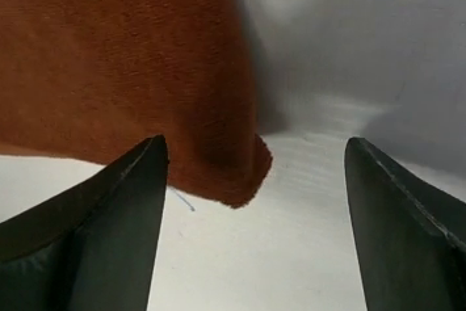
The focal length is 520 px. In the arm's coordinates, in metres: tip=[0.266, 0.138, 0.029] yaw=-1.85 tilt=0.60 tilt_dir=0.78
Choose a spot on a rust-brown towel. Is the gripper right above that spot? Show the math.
Rust-brown towel: pixel (32, 1)
Where the gripper would land: (288, 114)
Offset right in the image ≈ -0.094 m
Offset up in the image ≈ 0.023 m
Image right, in the arm's axes = (cos(yaw), sin(yaw)) = (cos(-1.85), sin(-1.85)) = (-0.276, -0.961)
Image up, in the arm's axes = (-sin(yaw), cos(yaw)) = (0.961, -0.276)
Move = offset right · image right + offset up · image up = -0.094 · (-0.276, -0.961) + 0.023 · (0.961, -0.276) = (0.048, 0.084) m
Goal = tip + move = (0.266, 0.138) + (0.048, 0.084) = (0.314, 0.222) m
Length of the move = √(0.048² + 0.084²) = 0.097 m
Lined up (within 0.02 m)? 0.097 ≥ 0.02, so no
